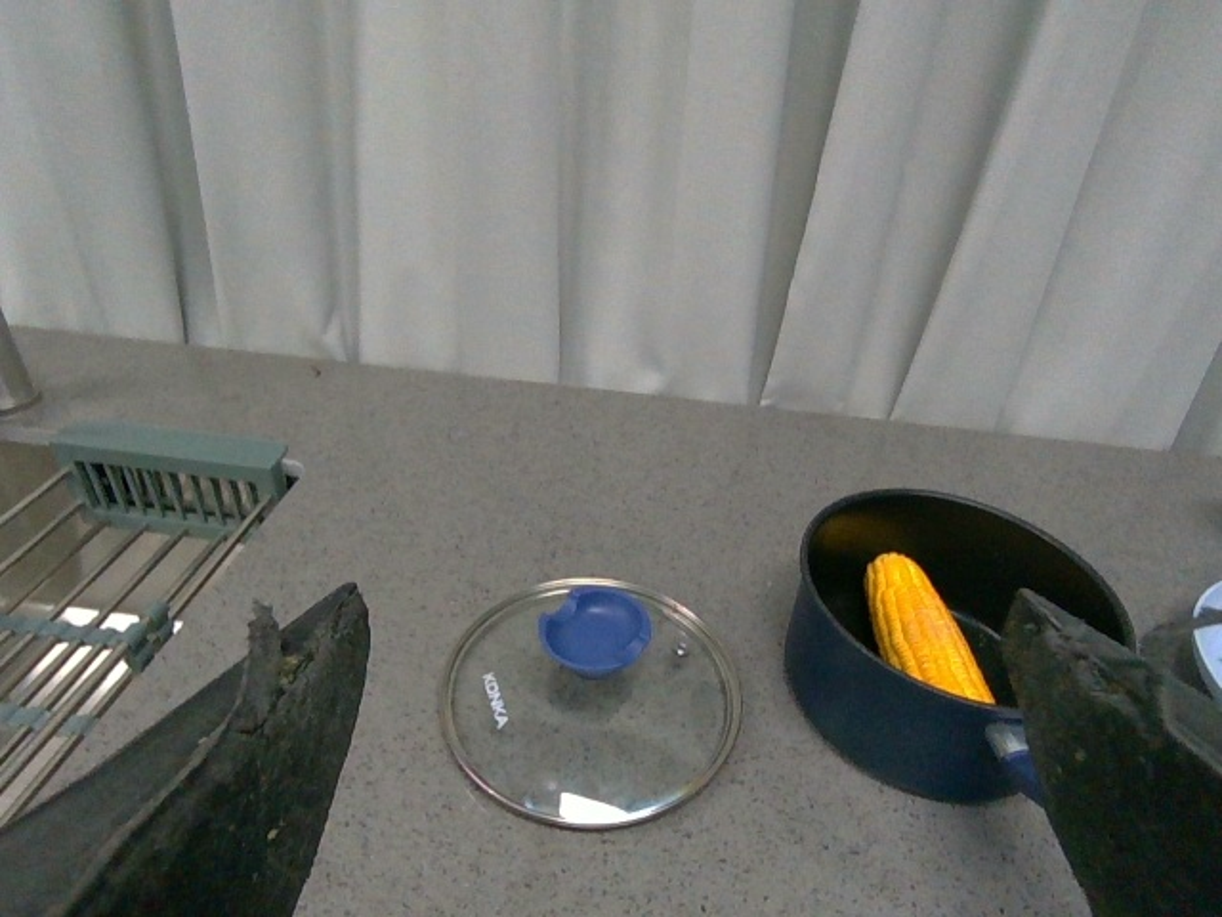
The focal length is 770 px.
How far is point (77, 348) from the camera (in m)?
0.761
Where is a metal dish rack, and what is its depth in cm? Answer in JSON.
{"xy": [115, 554], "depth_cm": 60.2}
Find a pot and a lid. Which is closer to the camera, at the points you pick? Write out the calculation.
Pot: pixel (869, 690), depth: about 37.5 cm
Lid: pixel (592, 702), depth: about 43.1 cm
Comparison: 37.5 < 43.1
Closer: pot
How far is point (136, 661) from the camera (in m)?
0.488
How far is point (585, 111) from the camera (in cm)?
62.2
